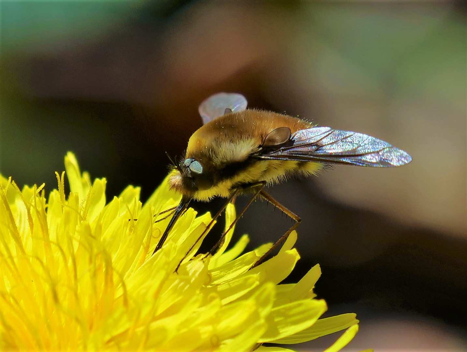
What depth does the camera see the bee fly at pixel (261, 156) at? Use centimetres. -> about 4.6 centimetres
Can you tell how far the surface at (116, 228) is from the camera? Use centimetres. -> about 4.6 centimetres
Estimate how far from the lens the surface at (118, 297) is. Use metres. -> about 0.042 metres
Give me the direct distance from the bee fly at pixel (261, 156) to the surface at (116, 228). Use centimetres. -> about 1.1 centimetres
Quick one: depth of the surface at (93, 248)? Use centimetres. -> about 4.2 centimetres
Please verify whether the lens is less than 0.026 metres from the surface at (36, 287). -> nope
